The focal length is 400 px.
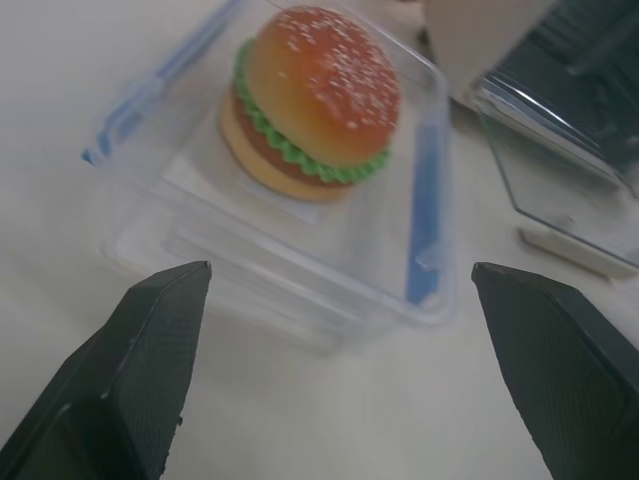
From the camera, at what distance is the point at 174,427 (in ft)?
0.245

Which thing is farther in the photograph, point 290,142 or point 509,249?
point 509,249

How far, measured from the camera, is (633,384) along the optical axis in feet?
0.182

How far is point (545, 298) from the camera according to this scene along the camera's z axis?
0.241 ft

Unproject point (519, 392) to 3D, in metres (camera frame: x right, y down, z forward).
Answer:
(0.040, 0.030, 0.079)

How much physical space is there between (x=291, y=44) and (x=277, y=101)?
1.13 inches

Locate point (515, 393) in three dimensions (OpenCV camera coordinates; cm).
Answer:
(4.0, 3.1, 8.0)

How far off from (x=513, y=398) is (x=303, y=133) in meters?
0.149

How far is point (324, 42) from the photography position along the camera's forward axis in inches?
7.76

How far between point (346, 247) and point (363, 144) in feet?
0.189

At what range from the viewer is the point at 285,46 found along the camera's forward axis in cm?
19.1

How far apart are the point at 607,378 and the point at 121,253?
0.161 m

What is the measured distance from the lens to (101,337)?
64mm

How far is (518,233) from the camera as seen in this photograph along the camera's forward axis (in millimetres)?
302

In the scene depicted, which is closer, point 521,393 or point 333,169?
point 521,393

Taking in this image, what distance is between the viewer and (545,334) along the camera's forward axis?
7.2 centimetres

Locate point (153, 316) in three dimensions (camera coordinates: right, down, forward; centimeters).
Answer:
(-2.9, 1.3, 6.8)

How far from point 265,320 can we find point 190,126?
112 millimetres

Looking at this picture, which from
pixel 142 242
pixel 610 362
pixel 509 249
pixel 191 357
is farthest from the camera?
pixel 509 249

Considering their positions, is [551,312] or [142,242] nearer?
[551,312]

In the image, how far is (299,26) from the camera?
19.7 cm

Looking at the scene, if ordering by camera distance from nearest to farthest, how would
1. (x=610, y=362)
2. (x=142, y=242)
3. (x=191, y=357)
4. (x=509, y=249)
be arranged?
(x=610, y=362)
(x=191, y=357)
(x=142, y=242)
(x=509, y=249)
